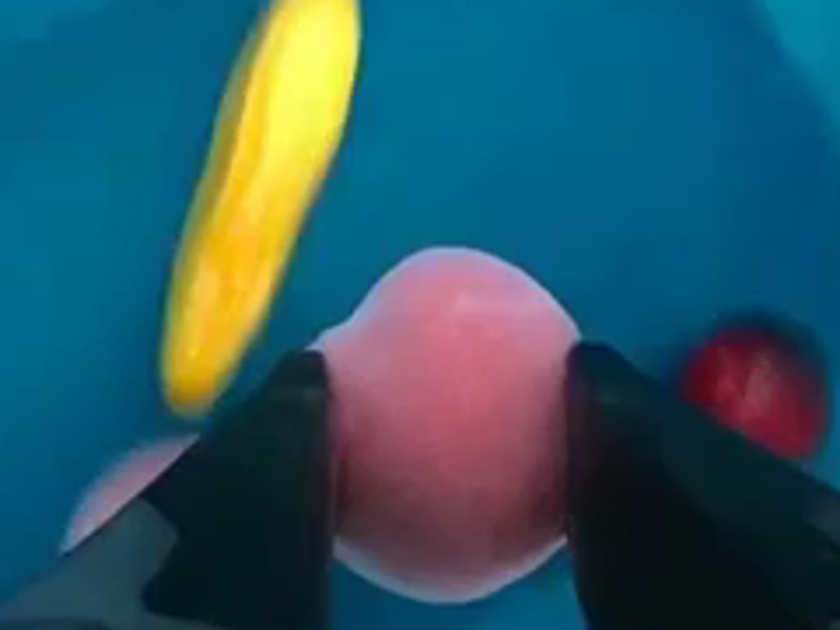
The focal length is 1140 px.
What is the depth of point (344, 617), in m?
0.158
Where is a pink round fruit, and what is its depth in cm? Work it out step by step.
Position in the image: (446, 355)
Edges: (448, 250), (448, 600)
Size in the image = 600 − 250 = 350 px
Physical size ≈ 3.2 cm
Depth = focal length × physical size ÷ size in the image = 1140 × 3.2 ÷ 350 = 10.4 cm
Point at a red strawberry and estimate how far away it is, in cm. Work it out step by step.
Position in the image: (757, 386)
Edges: (701, 349), (828, 422)
Size in the image = √((828 − 701)² + (422 − 349)²) = 146 px
Physical size ≈ 2.3 cm
Depth = focal length × physical size ÷ size in the image = 1140 × 2.3 ÷ 146 = 18.0 cm
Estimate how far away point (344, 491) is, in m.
0.100
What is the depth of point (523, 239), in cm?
17.3
